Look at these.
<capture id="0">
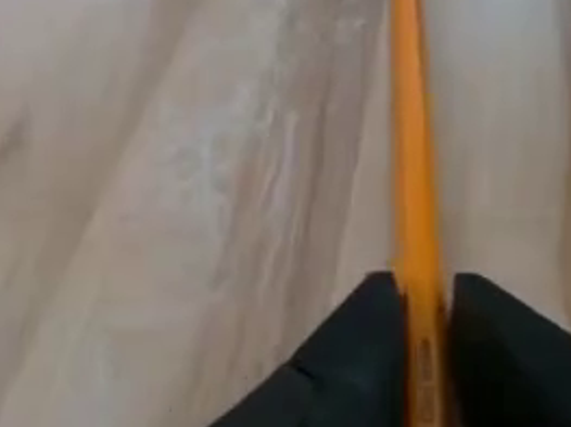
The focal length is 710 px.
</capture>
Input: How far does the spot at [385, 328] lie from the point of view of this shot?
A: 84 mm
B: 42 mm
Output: A
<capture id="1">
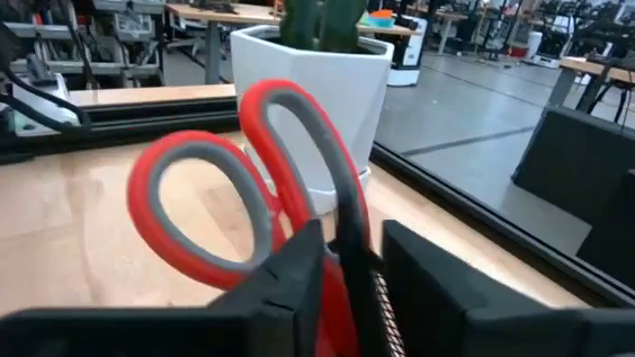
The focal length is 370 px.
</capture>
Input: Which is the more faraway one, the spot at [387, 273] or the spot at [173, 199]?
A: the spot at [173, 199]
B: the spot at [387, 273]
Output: A
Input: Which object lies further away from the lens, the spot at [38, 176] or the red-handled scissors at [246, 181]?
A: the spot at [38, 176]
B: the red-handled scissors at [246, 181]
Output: A
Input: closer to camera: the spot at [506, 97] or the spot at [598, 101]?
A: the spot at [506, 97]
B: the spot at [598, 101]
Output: B
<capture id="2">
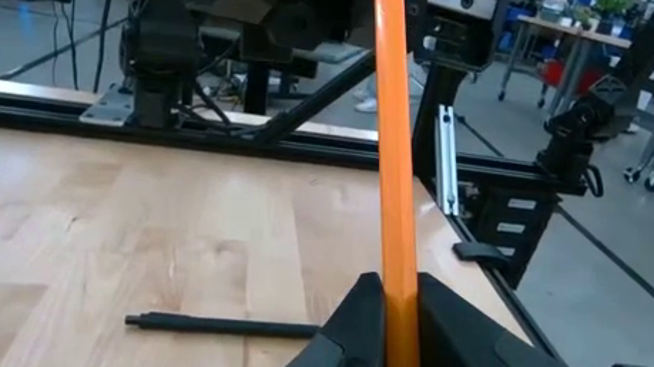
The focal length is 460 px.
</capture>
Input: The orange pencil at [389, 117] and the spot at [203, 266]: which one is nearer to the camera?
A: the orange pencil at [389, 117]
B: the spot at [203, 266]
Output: A
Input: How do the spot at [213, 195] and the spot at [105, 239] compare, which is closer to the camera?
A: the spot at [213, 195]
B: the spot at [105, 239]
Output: B
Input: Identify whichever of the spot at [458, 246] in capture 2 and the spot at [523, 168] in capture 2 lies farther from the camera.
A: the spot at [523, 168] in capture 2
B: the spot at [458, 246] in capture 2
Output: A
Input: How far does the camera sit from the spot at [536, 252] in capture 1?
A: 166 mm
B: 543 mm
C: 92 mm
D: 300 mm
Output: D
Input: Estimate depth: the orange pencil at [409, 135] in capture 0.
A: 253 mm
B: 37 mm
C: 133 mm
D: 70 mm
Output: C
